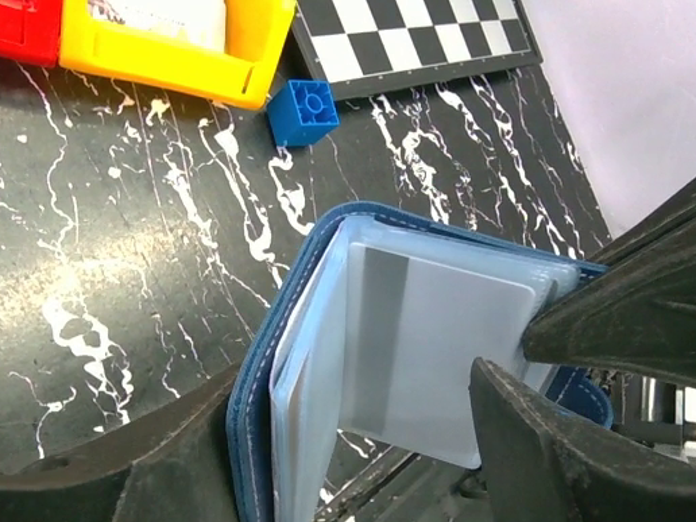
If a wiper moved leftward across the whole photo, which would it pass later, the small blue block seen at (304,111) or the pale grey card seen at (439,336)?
The small blue block.
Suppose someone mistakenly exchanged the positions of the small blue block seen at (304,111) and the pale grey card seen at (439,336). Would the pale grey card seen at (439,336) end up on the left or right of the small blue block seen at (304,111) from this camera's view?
Left.
